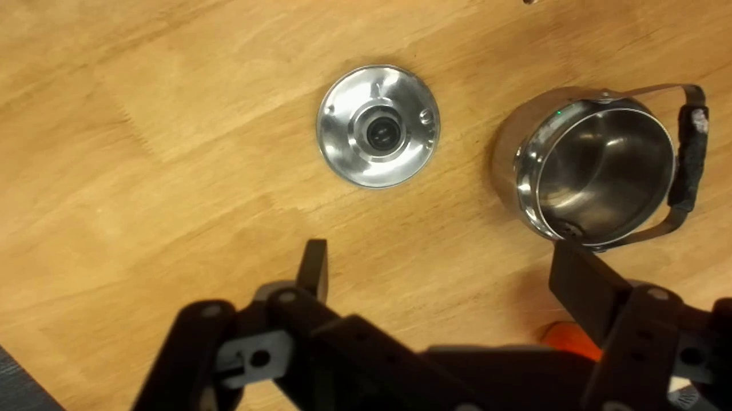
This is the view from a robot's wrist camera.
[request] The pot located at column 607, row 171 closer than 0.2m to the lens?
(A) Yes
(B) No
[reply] (B)
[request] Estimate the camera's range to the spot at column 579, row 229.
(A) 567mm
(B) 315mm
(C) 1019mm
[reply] (B)
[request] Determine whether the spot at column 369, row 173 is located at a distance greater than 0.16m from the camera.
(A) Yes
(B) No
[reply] (A)
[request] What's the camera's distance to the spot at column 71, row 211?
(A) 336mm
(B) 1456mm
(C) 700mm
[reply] (A)
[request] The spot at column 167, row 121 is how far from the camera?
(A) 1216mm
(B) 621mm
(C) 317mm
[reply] (C)
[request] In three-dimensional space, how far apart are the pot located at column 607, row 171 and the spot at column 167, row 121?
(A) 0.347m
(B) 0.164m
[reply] (A)
